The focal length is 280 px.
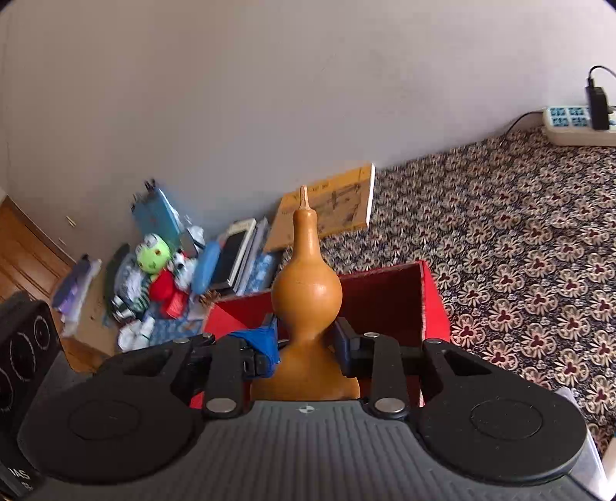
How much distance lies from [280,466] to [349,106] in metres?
0.57

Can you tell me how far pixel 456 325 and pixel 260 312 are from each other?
248mm

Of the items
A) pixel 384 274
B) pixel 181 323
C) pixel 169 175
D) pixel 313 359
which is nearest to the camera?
pixel 313 359

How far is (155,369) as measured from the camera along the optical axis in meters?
0.07

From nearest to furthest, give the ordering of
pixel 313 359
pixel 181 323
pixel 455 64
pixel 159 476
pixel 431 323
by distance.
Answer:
pixel 159 476 → pixel 313 359 → pixel 431 323 → pixel 455 64 → pixel 181 323

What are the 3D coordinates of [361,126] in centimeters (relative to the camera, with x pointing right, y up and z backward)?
(10.6, 25.0, -53.1)

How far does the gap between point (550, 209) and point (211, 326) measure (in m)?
0.51

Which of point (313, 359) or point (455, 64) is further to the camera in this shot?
point (455, 64)

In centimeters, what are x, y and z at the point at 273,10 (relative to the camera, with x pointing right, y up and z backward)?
(-6.2, 43.0, -37.6)

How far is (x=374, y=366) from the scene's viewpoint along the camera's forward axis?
0.238ft

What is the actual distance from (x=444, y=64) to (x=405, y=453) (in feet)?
1.78

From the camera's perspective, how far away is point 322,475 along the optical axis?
38mm

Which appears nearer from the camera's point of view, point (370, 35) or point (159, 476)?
point (159, 476)

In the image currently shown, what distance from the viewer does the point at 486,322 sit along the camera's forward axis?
275 millimetres

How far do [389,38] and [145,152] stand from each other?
713mm

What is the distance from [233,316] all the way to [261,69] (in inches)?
18.08

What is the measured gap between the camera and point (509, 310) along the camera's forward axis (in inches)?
10.33

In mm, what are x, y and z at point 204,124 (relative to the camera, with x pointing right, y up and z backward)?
(-249, 304, -613)

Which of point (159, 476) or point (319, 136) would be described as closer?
point (159, 476)

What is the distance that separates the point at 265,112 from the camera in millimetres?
558

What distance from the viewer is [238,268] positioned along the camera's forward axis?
66.2 centimetres

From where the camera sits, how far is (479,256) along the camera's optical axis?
0.33m

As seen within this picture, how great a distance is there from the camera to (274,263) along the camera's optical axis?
628 millimetres
